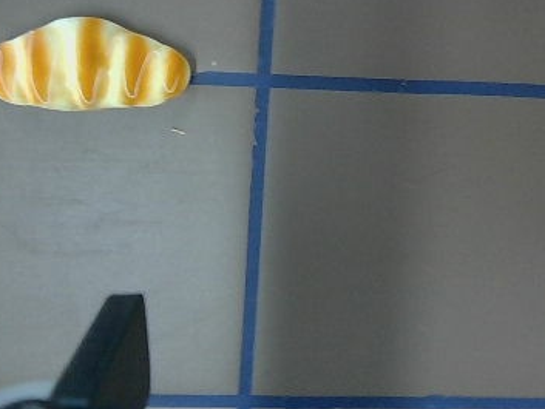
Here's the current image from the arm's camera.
Input: Guess how far pixel 289,295 is from the lens. Answer in millimetres.
Output: 541
Input: Can you estimate how far pixel 60,361 is from pixel 257,42? Answer in millimetres.
Output: 273
Input: What's the camera depth reading for pixel 428,227? Answer in millimetres.
Output: 531
Input: How far is it from pixel 110,70 over to pixel 391,16? Answer in millimetres.
Output: 197
Input: From this vantage point, how far off is pixel 391,16? Answer in millimetres.
Output: 497
